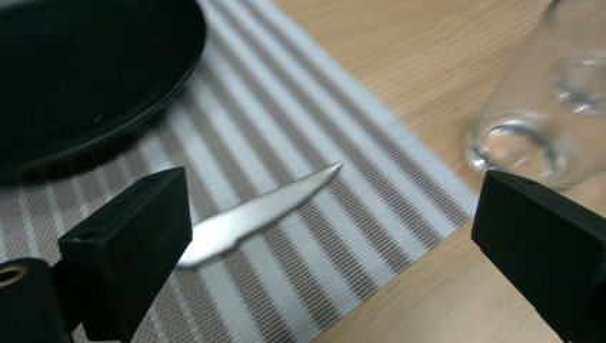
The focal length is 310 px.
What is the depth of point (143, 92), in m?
0.198
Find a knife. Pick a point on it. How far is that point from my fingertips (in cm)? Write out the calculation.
Where the fingertips would meet: at (329, 192), depth ≈ 11.4 cm
Knife: at (217, 235), depth ≈ 15.5 cm
Ahead = object depth - fingertip depth = 15.5 - 11.4 = 4.1 cm
Right of the fingertips ≈ -5.2 cm
Down from the fingertips ≈ 2.4 cm
Straight-line distance = sqrt(ahead^2 + right^2 + down^2) = sqrt(4.1^2 + (-5.2)^2 + 2.4^2) = 7.0 cm
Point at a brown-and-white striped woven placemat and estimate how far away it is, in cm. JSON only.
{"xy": [272, 116], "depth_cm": 20.5}
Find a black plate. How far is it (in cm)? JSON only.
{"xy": [99, 56], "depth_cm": 22.0}
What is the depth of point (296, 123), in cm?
20.3
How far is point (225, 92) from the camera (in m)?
0.216
